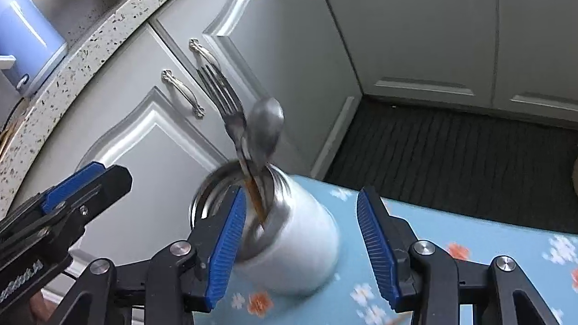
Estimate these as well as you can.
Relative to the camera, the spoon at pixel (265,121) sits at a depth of 20.4 cm.
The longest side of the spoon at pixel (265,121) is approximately 4.9 cm.
